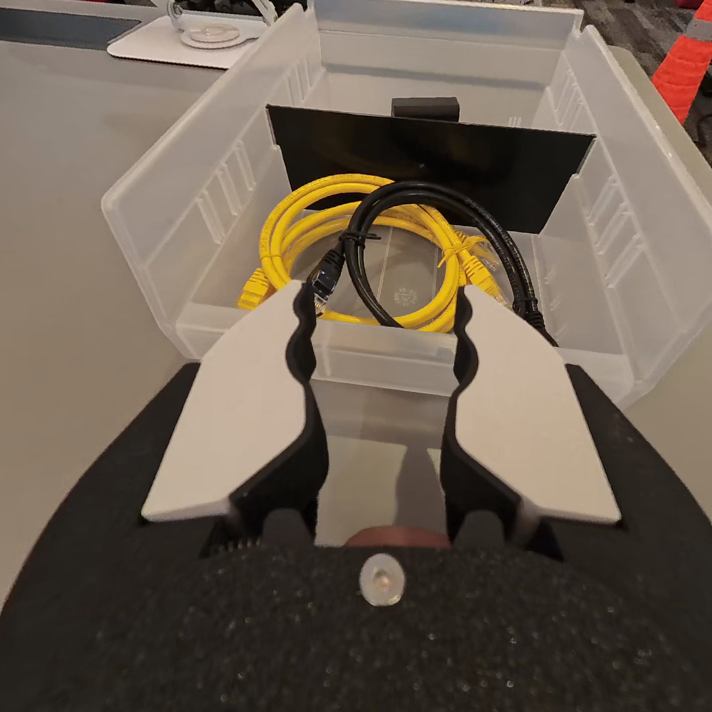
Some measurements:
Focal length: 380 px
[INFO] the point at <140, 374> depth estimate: 21.6 cm.
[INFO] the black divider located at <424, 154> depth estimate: 22.6 cm.
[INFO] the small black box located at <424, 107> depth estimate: 26.5 cm.
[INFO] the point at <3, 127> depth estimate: 36.2 cm.
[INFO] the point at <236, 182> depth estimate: 20.0 cm.
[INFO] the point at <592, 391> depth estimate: 8.1 cm.
